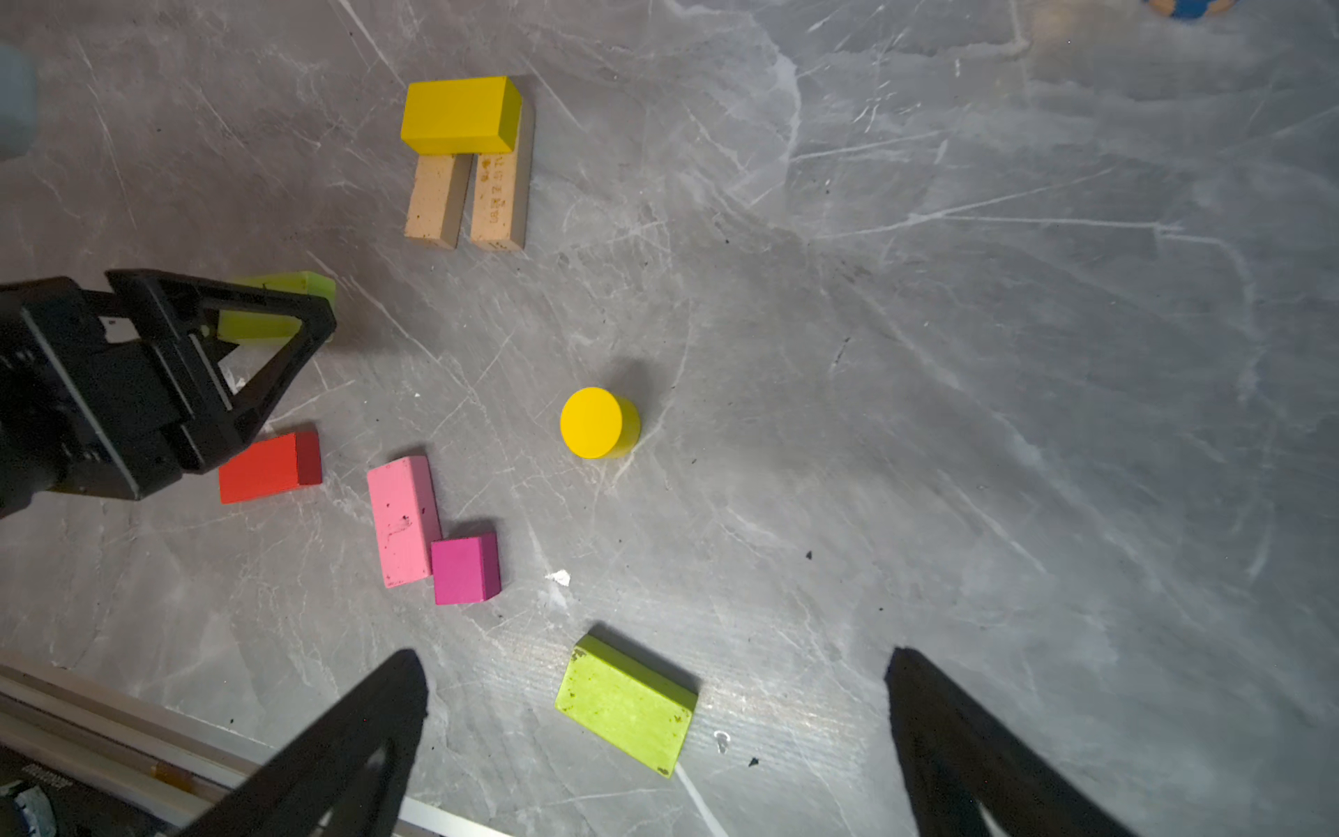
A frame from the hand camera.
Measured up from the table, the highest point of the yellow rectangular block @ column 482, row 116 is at 0.030 m.
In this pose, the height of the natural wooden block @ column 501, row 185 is 0.015 m.
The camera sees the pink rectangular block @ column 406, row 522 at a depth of 0.247 m.
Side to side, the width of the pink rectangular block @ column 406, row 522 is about 0.032 m.
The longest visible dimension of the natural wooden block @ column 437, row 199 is 0.048 m.
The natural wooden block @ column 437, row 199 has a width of 0.028 m.
